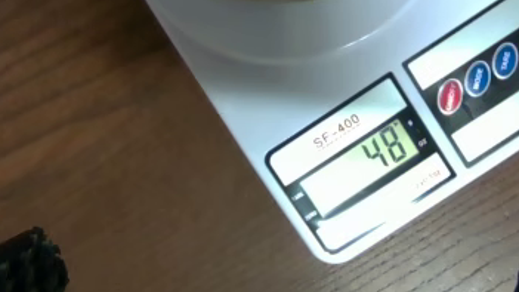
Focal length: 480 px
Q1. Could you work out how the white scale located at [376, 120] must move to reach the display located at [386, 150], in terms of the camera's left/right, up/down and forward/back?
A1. right 0.2 inches, down 0.5 inches, forward 0.0 inches

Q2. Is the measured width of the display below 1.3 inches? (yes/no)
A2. yes

